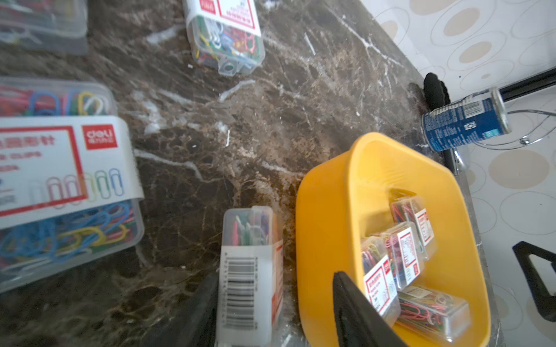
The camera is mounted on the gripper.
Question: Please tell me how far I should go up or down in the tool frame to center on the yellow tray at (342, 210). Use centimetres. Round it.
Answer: 2 cm up

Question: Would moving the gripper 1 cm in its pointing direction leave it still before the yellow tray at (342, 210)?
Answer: yes

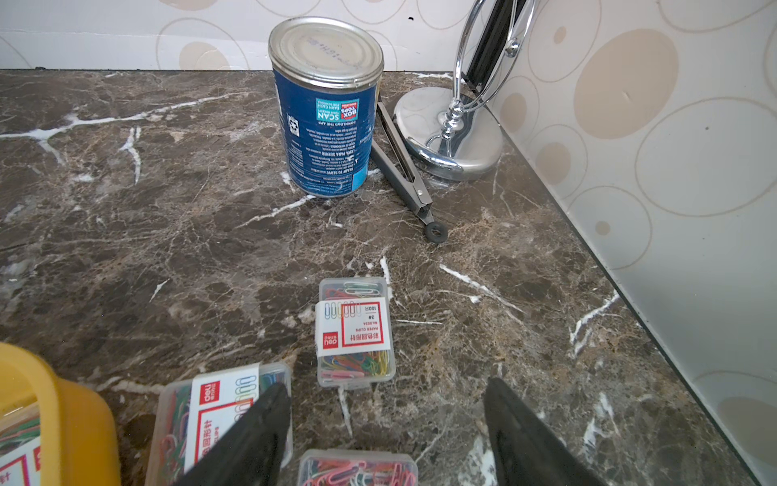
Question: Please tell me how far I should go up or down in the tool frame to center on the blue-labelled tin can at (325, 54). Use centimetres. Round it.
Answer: 11 cm up

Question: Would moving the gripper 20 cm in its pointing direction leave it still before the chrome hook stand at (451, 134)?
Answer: yes

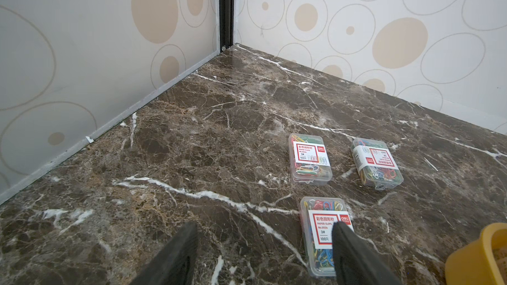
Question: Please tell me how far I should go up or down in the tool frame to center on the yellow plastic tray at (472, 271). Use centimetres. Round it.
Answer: 10 cm down

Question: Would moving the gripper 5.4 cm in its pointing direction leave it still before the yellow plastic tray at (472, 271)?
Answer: no

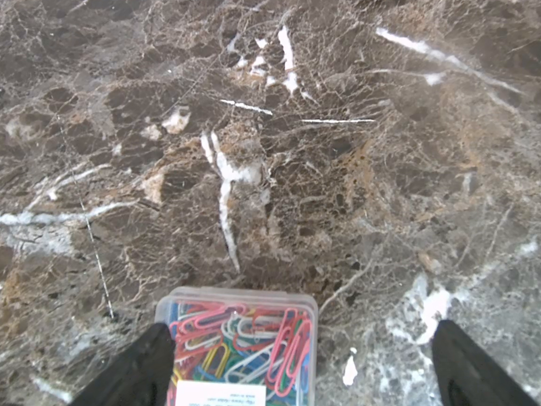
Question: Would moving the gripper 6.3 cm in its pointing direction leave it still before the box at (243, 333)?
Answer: no

